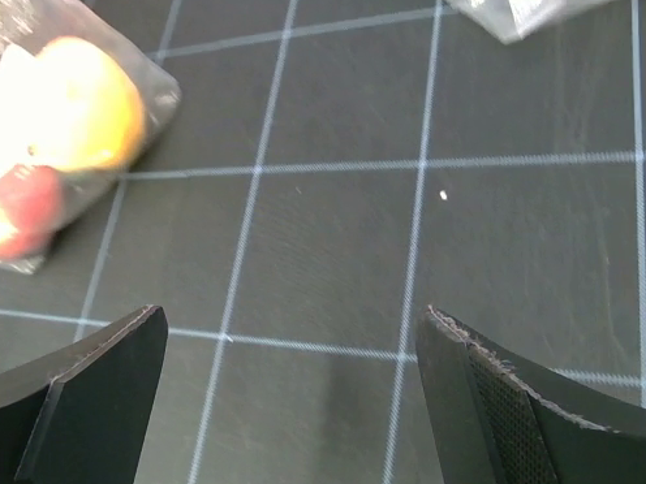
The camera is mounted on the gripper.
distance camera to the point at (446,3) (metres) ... 0.33
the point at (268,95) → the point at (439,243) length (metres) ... 0.16
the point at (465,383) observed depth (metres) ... 0.11
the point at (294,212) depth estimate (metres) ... 0.31
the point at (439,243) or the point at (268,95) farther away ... point at (268,95)
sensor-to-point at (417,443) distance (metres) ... 0.24
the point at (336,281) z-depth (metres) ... 0.28
